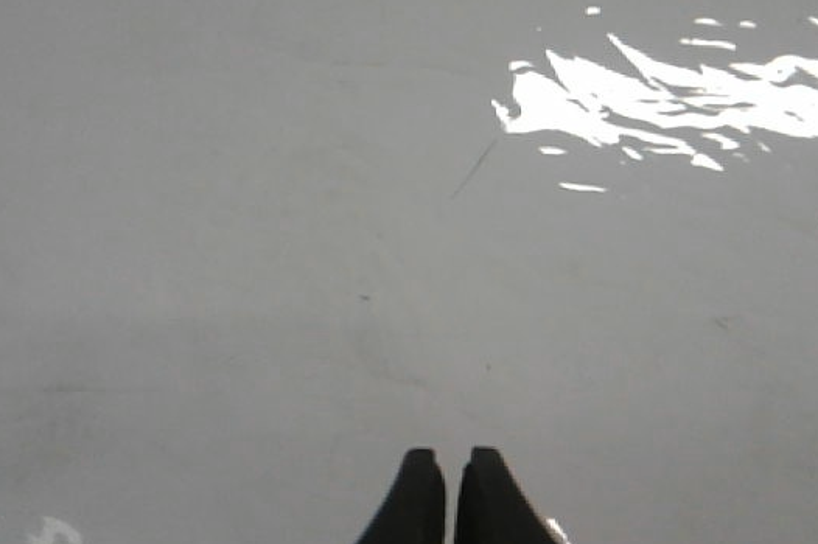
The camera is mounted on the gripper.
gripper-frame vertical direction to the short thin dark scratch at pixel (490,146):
up
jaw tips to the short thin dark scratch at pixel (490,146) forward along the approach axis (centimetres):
8
